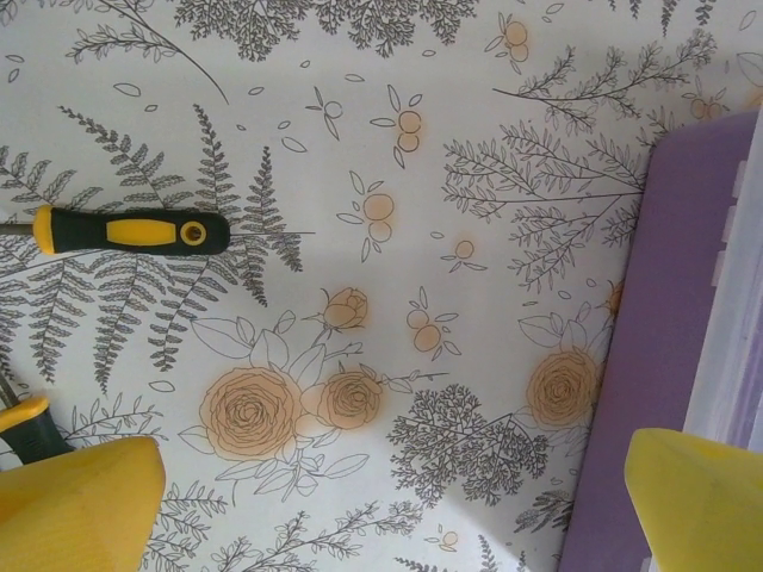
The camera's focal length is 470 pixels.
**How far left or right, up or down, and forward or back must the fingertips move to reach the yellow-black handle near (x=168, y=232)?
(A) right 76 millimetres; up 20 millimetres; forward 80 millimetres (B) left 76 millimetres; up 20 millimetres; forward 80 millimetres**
B

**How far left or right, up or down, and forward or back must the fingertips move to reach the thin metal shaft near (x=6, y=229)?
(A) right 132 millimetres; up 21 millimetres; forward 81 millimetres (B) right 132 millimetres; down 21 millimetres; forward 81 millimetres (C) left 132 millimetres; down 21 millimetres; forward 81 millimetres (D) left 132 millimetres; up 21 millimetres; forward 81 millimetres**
D

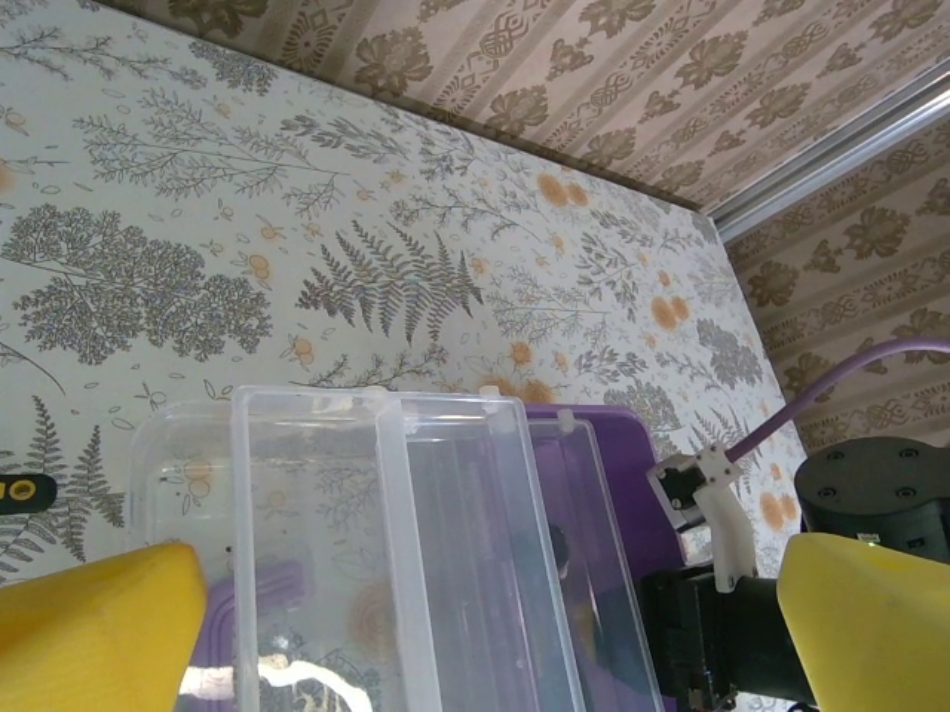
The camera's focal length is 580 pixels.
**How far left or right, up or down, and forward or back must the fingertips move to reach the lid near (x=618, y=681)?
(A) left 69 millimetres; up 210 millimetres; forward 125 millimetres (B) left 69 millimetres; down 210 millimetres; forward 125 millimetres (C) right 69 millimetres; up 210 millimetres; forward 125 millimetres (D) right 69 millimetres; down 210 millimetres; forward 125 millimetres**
D

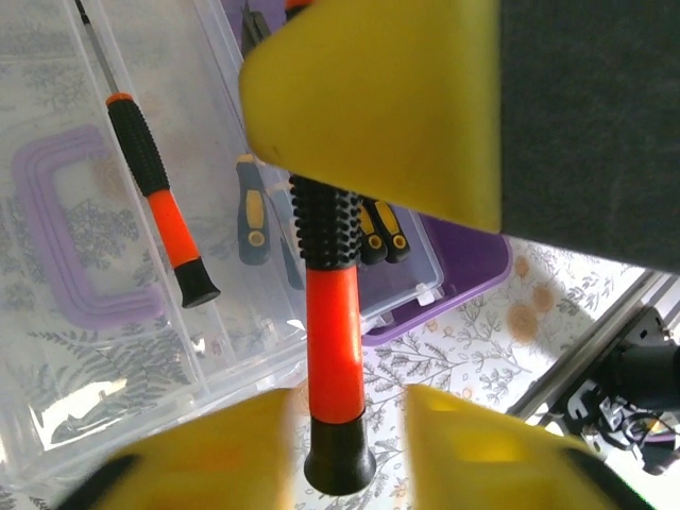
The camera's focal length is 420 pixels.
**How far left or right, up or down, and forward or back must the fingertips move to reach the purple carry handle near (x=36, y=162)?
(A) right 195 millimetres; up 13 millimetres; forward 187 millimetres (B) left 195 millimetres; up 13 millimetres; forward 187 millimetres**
B

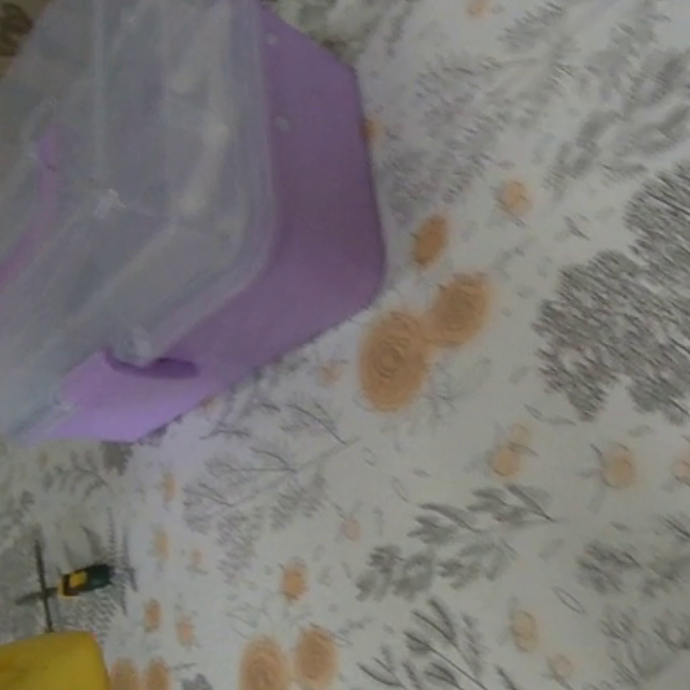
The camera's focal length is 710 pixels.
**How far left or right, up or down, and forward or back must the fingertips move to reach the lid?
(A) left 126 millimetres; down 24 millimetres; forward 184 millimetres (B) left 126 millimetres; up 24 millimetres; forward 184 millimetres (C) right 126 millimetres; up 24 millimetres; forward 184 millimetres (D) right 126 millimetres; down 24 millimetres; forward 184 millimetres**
B

